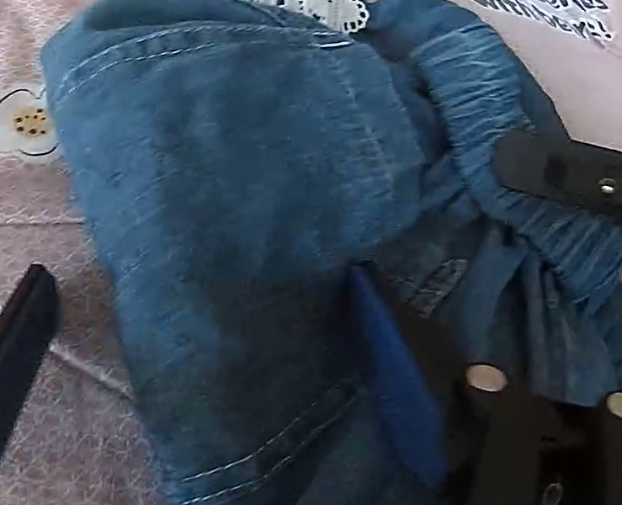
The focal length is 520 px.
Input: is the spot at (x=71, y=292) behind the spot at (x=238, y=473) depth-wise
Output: yes
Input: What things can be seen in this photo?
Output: There is a blue garment with a gathered waistband, a pale pink patterned cloth with a flower and black lettering, a bit of white lacy trim, and dark gripper parts, one with a blue face.
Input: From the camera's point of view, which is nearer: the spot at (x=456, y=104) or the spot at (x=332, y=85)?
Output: spot at (x=332, y=85)
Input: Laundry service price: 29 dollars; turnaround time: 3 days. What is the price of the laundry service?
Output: The laundry service costs 29 dollars.
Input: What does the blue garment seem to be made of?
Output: Denim or a similar cloth
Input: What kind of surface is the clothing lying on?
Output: A pale pink patterned fabric
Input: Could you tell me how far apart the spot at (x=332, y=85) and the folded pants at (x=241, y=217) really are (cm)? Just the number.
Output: 4.1
